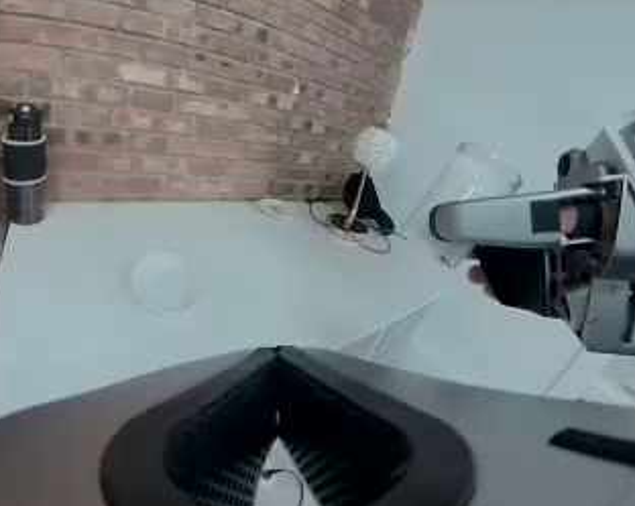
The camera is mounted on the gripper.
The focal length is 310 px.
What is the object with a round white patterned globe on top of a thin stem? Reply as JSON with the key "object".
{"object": "lamp"}
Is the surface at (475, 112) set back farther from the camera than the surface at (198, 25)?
Yep
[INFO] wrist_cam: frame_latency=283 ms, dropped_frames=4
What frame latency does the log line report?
The log line reports a frame latency of 283 ms.
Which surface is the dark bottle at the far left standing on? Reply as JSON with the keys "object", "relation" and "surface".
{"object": "dark bottle", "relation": "on", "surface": "white table"}
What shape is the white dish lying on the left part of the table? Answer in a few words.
Round, like a circle.
